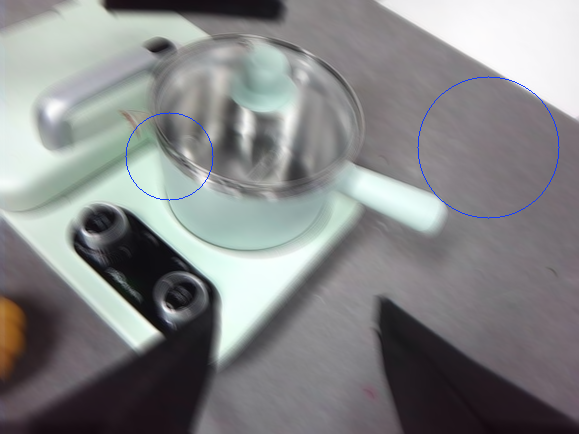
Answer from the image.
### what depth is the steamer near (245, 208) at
28.4 cm.

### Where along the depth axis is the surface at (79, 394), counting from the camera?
7.4 cm.

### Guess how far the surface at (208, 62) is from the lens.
32.8 cm.

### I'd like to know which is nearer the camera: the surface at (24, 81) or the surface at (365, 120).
The surface at (24, 81).

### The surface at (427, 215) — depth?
31.5 cm.

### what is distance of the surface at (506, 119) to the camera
58.7 cm.

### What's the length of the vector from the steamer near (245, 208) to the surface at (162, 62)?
15.9 cm.

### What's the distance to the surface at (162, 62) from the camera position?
34.5 cm.

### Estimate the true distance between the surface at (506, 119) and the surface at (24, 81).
58.3 cm.

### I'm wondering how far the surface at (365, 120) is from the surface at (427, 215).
25.1 cm.

